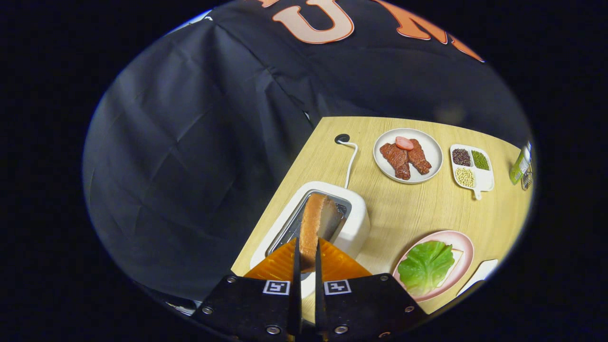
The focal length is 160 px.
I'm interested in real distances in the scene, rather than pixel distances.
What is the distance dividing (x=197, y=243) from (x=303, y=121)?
42.86 inches

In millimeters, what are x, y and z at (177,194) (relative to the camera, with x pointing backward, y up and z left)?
(-544, -98, 629)

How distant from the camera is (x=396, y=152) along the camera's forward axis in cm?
38.9

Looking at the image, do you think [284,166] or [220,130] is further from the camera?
[284,166]

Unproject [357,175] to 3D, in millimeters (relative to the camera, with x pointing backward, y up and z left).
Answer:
(-439, 7, -143)

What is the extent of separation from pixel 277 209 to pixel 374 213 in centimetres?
31.2

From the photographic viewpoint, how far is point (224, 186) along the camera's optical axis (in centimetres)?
77.5

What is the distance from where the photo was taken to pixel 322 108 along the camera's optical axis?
910 mm

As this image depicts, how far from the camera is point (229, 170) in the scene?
2.573 feet

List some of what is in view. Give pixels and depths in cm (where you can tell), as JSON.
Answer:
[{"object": "small divided dish", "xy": [484, 178]}, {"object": "light wooden table", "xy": [408, 213], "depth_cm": 30.8}, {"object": "leafy greens", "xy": [425, 266]}, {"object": "round white plate", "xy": [434, 156], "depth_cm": 33.5}, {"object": "black cloth wall", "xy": [190, 166], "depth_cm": 59.0}, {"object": "pink plate", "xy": [463, 242]}]

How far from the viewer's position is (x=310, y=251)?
0.118 meters

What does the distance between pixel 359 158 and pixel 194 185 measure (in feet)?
2.458

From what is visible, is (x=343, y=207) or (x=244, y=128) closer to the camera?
(x=343, y=207)

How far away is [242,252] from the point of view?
445 millimetres

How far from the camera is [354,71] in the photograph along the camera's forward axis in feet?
1.686

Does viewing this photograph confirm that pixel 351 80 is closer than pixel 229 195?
Yes

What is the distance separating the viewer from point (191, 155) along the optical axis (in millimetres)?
583

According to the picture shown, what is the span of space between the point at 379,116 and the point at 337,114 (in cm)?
28.3
